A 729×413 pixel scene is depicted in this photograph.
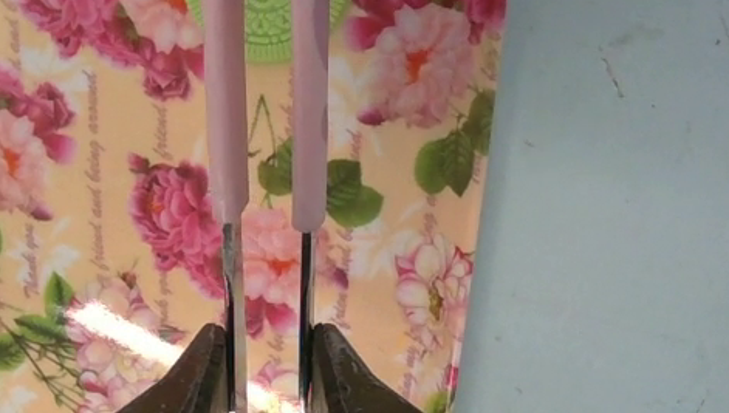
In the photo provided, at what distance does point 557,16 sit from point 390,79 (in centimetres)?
4.6

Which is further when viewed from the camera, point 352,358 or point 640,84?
point 640,84

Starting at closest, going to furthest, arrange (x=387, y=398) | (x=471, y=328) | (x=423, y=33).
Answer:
1. (x=387, y=398)
2. (x=423, y=33)
3. (x=471, y=328)

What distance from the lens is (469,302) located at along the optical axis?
208 mm

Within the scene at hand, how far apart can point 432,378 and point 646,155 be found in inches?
3.43

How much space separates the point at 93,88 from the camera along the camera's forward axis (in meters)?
0.189

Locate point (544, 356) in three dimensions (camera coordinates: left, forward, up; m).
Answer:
(-0.055, 0.214, -0.047)

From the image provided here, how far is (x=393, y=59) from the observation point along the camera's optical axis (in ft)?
0.613

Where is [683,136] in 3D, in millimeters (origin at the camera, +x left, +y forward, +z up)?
(-86, 196, 18)

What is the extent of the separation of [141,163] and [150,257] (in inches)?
1.18

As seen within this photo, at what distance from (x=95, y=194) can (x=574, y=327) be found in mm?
152

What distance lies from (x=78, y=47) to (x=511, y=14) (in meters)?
0.121

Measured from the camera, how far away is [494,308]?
209 mm

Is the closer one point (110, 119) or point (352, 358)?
point (352, 358)

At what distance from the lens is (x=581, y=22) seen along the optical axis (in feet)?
0.618

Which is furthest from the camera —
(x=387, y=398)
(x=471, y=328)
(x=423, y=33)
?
(x=471, y=328)

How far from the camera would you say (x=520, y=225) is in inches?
7.98

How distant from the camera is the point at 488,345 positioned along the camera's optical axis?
213 mm

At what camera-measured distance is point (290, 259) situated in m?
0.202

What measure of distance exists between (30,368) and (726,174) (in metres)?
0.224

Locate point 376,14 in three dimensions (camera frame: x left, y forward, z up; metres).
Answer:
(-0.003, 0.184, 0.051)

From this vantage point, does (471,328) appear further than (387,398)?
Yes

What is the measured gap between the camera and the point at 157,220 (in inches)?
7.83
